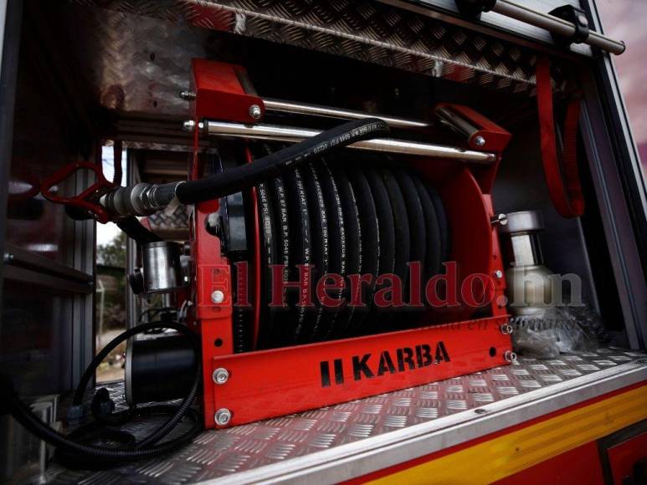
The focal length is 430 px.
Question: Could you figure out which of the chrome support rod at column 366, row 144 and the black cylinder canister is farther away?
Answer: the chrome support rod

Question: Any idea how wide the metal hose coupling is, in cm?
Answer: 5.4 cm

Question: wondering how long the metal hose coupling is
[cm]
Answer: 15.0 cm

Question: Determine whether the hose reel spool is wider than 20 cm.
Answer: yes

